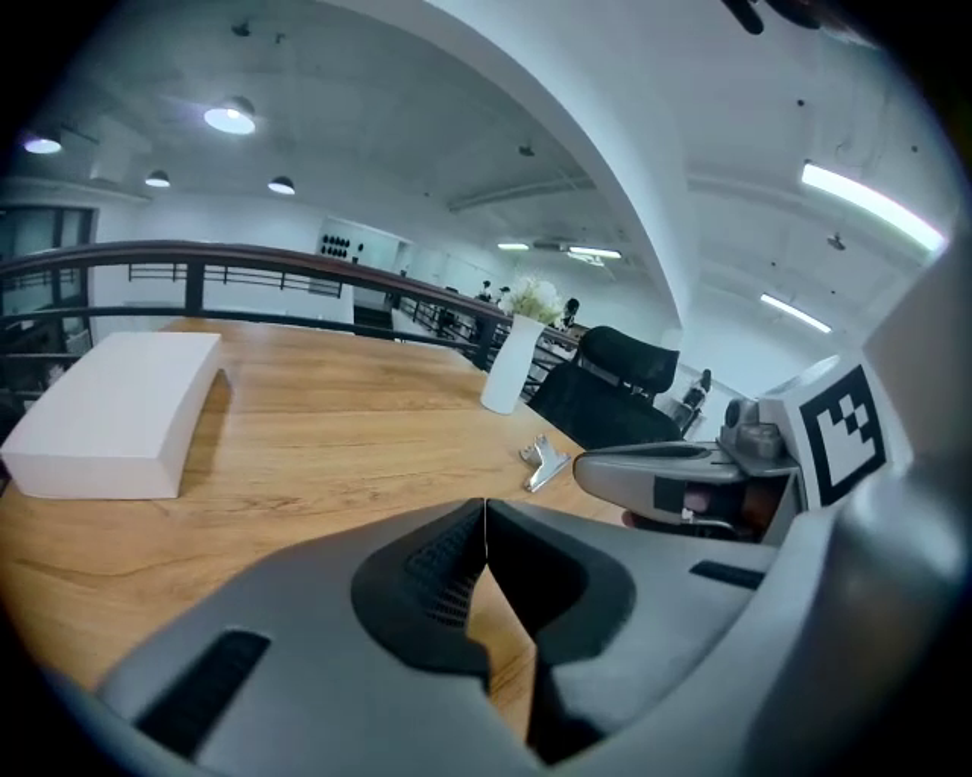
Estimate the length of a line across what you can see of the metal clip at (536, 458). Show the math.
Real size ≈ 6.8 cm
Opposite edges: (527, 448), (552, 477)
Apparent size = √((552 - 527)² + (477 - 448)²) = 38 px
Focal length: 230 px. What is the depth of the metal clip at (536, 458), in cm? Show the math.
Distance from the camera = focal length · real size / apparent size = 230 · 6.8 / 38 = 41.2 cm
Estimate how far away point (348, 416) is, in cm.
34.0
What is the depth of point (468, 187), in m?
4.061
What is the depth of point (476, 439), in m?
0.420
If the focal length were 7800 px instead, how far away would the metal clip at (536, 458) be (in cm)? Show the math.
Distance from the camera = focal length · real size / apparent size = 7800 · 6.8 / 38 = 1395.8 cm
